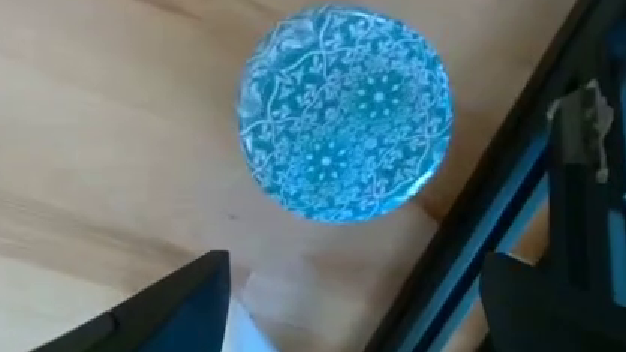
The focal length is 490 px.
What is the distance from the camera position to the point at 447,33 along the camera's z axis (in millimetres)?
170

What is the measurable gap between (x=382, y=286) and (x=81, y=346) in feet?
0.52

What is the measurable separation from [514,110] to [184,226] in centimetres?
13.1

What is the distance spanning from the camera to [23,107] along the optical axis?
0.16 metres

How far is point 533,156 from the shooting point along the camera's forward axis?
17.4 cm

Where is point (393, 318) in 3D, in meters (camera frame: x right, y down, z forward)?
(0.035, 0.062, 0.211)

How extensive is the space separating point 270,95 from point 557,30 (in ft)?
0.37

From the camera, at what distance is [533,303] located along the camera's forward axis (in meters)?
0.09

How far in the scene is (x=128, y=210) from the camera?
17.8 cm

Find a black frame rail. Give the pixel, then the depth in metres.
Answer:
[496, 237], 0.185 metres

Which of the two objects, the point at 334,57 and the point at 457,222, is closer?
the point at 334,57

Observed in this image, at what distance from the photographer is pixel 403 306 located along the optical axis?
20.8 centimetres

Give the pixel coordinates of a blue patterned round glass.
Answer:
[345, 113]

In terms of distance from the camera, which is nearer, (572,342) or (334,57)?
(572,342)

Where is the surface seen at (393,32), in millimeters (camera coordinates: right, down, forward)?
(21, -37, 127)

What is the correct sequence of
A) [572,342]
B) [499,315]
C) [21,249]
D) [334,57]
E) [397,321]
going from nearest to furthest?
1. [572,342]
2. [499,315]
3. [334,57]
4. [21,249]
5. [397,321]

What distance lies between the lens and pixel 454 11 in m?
0.17

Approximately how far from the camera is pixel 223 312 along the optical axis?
100 millimetres
